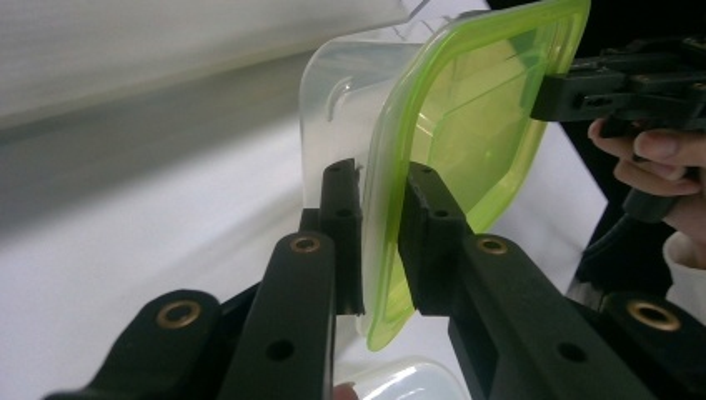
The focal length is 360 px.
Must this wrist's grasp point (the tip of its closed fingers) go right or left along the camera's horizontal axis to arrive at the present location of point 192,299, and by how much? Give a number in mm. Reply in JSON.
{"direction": "left", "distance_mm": 33}

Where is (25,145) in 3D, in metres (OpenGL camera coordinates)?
(-0.142, 0.024, -0.156)

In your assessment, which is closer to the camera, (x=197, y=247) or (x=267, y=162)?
(x=197, y=247)

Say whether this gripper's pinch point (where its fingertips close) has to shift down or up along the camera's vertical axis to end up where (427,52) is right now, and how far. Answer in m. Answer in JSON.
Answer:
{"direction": "up", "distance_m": 0.034}

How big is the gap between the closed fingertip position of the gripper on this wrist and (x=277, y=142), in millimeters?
135

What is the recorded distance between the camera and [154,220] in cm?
17.6

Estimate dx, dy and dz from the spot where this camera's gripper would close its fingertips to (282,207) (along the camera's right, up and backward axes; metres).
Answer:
(-0.047, -0.009, -0.109)

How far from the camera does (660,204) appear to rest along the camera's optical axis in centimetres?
23.5

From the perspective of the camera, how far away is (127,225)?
0.17 metres

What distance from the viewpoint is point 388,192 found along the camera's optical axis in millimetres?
101

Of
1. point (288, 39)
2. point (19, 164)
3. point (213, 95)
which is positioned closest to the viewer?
point (19, 164)

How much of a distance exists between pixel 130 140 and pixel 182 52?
56 millimetres

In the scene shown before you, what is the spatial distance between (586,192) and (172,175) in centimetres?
47.6

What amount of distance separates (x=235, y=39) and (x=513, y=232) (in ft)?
0.94

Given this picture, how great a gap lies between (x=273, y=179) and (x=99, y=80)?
0.320ft

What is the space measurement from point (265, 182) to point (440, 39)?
0.476 feet

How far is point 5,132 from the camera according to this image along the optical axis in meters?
0.15

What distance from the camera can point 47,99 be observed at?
0.504 feet

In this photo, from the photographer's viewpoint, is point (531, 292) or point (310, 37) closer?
point (531, 292)

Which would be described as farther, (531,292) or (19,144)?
(19,144)

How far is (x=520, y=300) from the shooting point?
60 millimetres

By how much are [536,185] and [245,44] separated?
0.33 meters

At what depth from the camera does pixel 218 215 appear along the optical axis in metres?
0.19

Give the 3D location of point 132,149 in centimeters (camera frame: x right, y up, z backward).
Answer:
(-11.0, 2.6, -17.9)

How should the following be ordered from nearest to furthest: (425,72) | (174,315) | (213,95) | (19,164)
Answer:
1. (174,315)
2. (425,72)
3. (19,164)
4. (213,95)

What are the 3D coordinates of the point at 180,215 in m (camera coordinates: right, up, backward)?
(-0.088, -0.008, -0.183)

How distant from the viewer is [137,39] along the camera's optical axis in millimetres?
183
